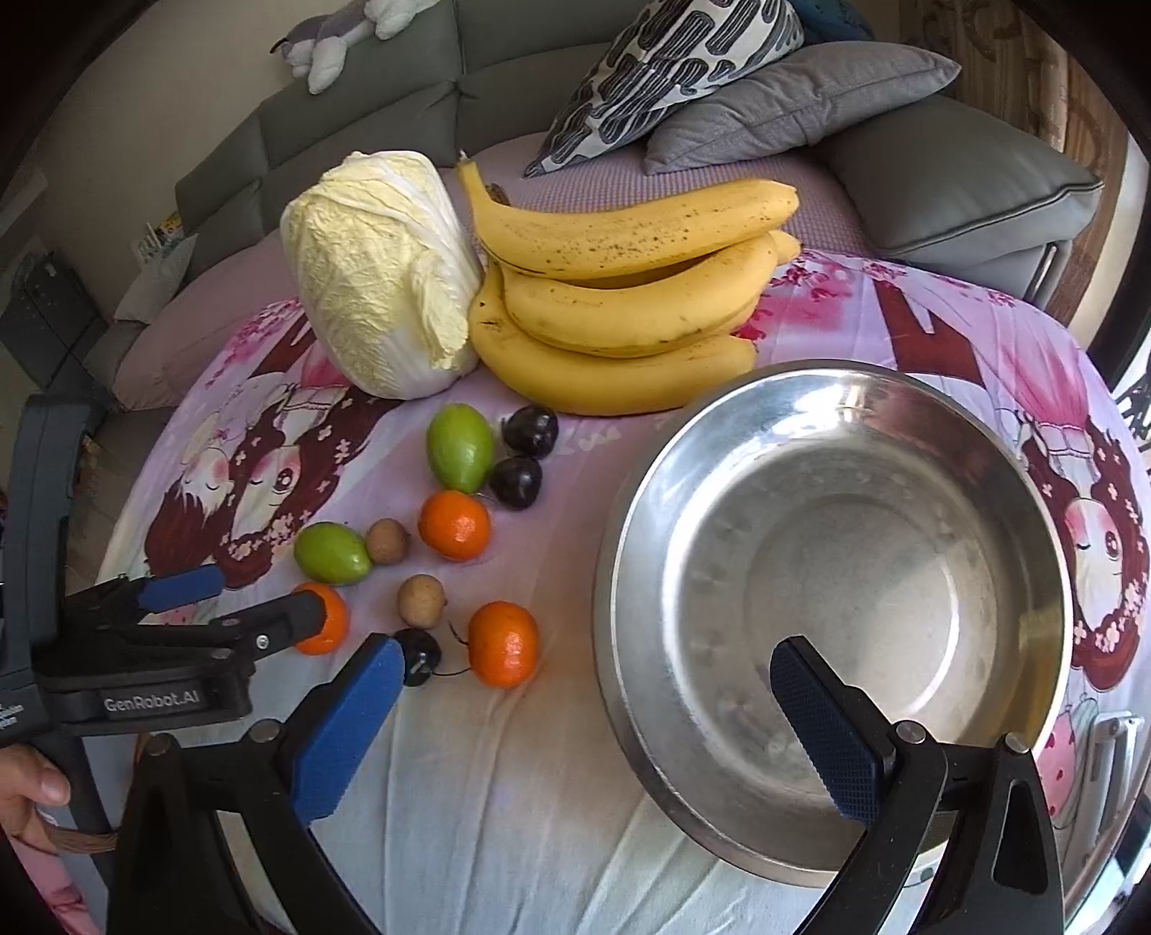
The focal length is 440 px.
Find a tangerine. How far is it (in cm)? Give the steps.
Pixel: (453, 521)
Edges: (440, 554), (469, 496)
Span in the image = √((469 - 440)² + (554 - 496)²) = 65 px
True span ≈ 3.1 cm
Depth = focal length × true span / span in the image = 440 × 3.1 / 65 = 21.0 cm
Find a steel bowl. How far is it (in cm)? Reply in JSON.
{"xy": [829, 501], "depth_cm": 19.8}
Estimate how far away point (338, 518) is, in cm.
25.5
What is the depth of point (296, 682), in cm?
20.4
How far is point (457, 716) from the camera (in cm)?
18.3
